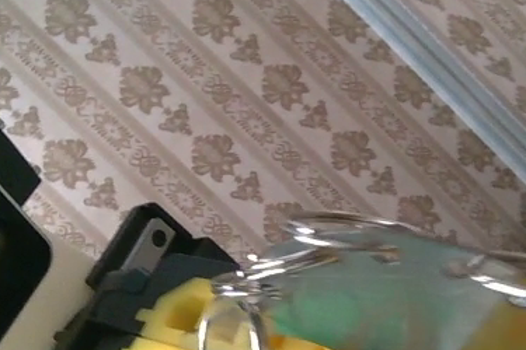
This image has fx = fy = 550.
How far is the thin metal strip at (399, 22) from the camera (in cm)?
75.3
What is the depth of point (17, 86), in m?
0.719
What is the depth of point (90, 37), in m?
0.738
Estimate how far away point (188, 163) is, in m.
0.753
